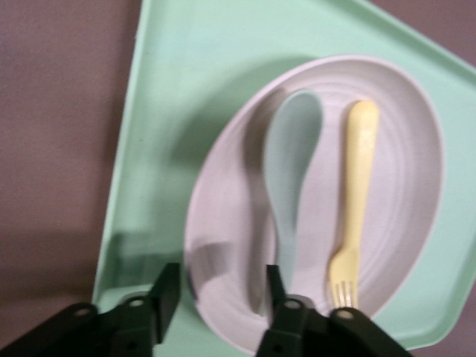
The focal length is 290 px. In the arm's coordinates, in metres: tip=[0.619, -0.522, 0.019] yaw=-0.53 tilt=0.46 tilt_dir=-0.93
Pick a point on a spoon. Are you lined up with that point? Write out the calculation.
Spoon: pixel (293, 133)
Spot straight below the gripper: (219, 286)
Error right in the image ~ 0.044 m
Error up in the image ~ 0.086 m
Image right, in the arm's axes = (cos(yaw), sin(yaw)) = (cos(-0.53), sin(-0.53)) = (0.863, -0.506)
Image up, in the arm's axes = (-sin(yaw), cos(yaw)) = (0.506, 0.863)
Move = error right * image right + error up * image up = 0.044 * (0.863, -0.506) + 0.086 * (0.506, 0.863) = (0.081, 0.052) m
Goal = tip + move = (0.619, -0.522) + (0.081, 0.052) = (0.700, -0.470) m
Distance to move = sqrt(0.081**2 + 0.052**2) = 0.096 m
Lined up (within 0.02 m)? 0.096 >= 0.02, so no
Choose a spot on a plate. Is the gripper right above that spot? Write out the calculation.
Plate: pixel (230, 245)
Spot straight below the gripper: (219, 286)
Error right in the image ~ 0.009 m
Error up in the image ~ 0.022 m
Image right, in the arm's axes = (cos(yaw), sin(yaw)) = (cos(-0.53), sin(-0.53)) = (0.863, -0.506)
Image up, in the arm's axes = (-sin(yaw), cos(yaw)) = (0.506, 0.863)
Move = error right * image right + error up * image up = 0.009 * (0.863, -0.506) + 0.022 * (0.506, 0.863) = (0.019, 0.014) m
Goal = tip + move = (0.619, -0.522) + (0.019, 0.014) = (0.638, -0.508) m
Distance to move = sqrt(0.019**2 + 0.014**2) = 0.024 m
Lined up (within 0.02 m)? 0.024 >= 0.02, so no
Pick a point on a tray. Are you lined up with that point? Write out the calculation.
Tray: pixel (205, 55)
Spot straight below the gripper: (219, 286)
Error right in the image ~ 0.001 m
Error up in the image ~ 0.126 m
Image right, in the arm's axes = (cos(yaw), sin(yaw)) = (cos(-0.53), sin(-0.53)) = (0.863, -0.506)
Image up, in the arm's axes = (-sin(yaw), cos(yaw)) = (0.506, 0.863)
Move = error right * image right + error up * image up = 0.001 * (0.863, -0.506) + 0.126 * (0.506, 0.863) = (0.065, 0.108) m
Goal = tip + move = (0.619, -0.522) + (0.065, 0.108) = (0.684, -0.414) m
Distance to move = sqrt(0.065**2 + 0.108**2) = 0.126 m
Lined up (within 0.02 m)? 0.126 >= 0.02, so no
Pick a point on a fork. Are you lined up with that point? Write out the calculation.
Fork: pixel (362, 119)
Spot straight below the gripper: (219, 286)
Error right in the image ~ 0.101 m
Error up in the image ~ 0.092 m
Image right, in the arm's axes = (cos(yaw), sin(yaw)) = (cos(-0.53), sin(-0.53)) = (0.863, -0.506)
Image up, in the arm's axes = (-sin(yaw), cos(yaw)) = (0.506, 0.863)
Move = error right * image right + error up * image up = 0.101 * (0.863, -0.506) + 0.092 * (0.506, 0.863) = (0.134, 0.028) m
Goal = tip + move = (0.619, -0.522) + (0.134, 0.028) = (0.753, -0.494) m
Distance to move = sqrt(0.134**2 + 0.028**2) = 0.137 m
Lined up (within 0.02 m)? 0.137 >= 0.02, so no
